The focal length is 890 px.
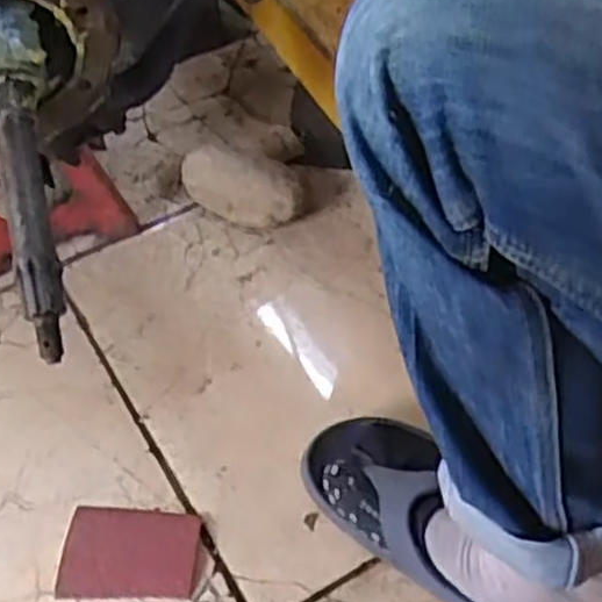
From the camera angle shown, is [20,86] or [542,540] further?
[20,86]

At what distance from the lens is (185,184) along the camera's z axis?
86.8 cm

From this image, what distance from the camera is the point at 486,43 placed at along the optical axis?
1.047 feet

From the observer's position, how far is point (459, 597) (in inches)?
23.74

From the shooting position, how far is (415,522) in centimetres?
60.7

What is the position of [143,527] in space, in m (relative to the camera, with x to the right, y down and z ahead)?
(-0.120, 0.173, 0.680)

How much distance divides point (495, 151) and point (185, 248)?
1.830 ft

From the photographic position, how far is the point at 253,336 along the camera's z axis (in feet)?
2.609

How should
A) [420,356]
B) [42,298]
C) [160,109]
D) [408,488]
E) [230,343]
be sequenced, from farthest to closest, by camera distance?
[160,109], [230,343], [408,488], [42,298], [420,356]

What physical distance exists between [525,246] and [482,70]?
70 millimetres

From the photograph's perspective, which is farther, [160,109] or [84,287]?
[160,109]

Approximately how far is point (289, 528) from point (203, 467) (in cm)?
8.5

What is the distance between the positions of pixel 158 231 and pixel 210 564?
1.133 ft

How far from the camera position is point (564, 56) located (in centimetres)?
31.7

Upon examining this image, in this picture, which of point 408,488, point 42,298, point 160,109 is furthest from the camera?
point 160,109

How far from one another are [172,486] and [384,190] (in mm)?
403

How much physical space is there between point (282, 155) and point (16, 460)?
0.418 metres

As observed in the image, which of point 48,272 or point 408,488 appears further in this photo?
point 408,488

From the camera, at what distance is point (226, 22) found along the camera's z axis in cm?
102.1

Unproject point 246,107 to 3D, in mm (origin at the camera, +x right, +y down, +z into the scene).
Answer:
(-60, -213, 975)

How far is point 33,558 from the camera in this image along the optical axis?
26.11 inches

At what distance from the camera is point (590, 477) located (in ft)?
1.532

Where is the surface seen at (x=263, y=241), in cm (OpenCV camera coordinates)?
(-3.7, -5.8, 86.3)
